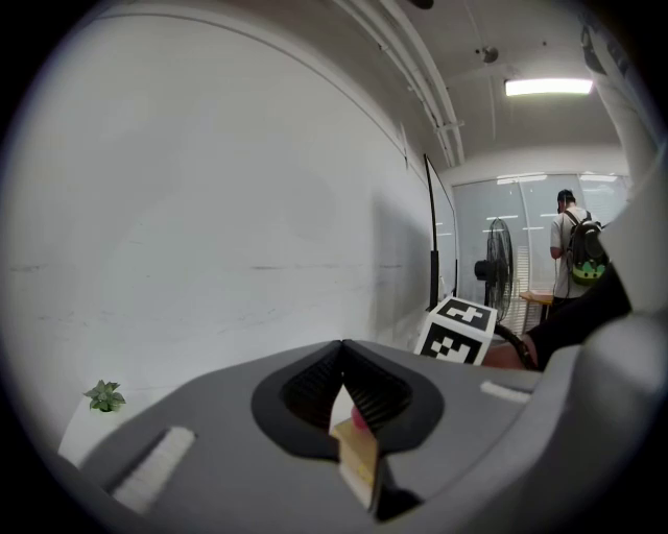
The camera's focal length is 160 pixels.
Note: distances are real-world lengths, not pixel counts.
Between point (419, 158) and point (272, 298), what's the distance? About 249.7 cm.
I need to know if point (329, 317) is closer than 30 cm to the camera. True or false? False.
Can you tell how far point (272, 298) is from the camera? It's roughly 45.7 cm from the lens.
